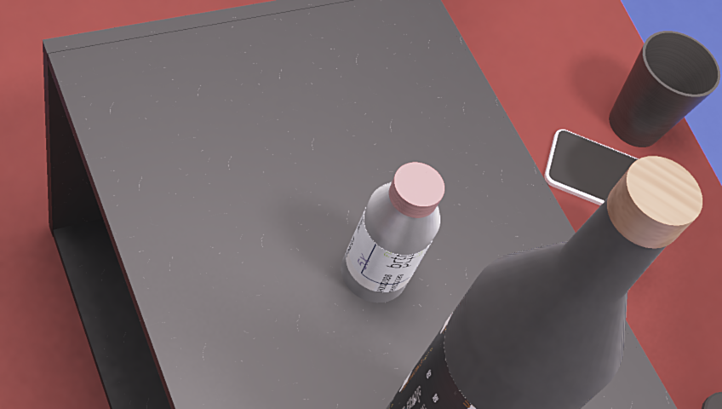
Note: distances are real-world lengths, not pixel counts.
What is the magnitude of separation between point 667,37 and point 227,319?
0.660 m

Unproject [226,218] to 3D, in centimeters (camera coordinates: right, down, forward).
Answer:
(-8.8, 0.9, 68.3)

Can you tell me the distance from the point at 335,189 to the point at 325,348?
12.0 cm

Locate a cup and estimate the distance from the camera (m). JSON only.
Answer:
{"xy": [654, 100], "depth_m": 1.075}

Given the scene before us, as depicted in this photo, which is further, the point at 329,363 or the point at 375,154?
the point at 375,154

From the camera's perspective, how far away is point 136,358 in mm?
875

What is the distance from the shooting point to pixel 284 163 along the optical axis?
716 millimetres

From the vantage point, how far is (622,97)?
1.121 metres

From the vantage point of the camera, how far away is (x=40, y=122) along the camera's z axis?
0.989 m

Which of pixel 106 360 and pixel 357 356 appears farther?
pixel 106 360

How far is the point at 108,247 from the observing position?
92.3cm

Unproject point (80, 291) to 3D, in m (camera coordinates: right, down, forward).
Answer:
(-0.242, 0.075, 0.895)

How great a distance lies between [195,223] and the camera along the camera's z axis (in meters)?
0.675

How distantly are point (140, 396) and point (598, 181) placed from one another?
1.735 ft

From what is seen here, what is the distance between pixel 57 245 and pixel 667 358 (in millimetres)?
586

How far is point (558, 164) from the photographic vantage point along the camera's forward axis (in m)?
1.100

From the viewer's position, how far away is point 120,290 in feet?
2.966

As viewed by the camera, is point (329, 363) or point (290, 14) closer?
point (329, 363)
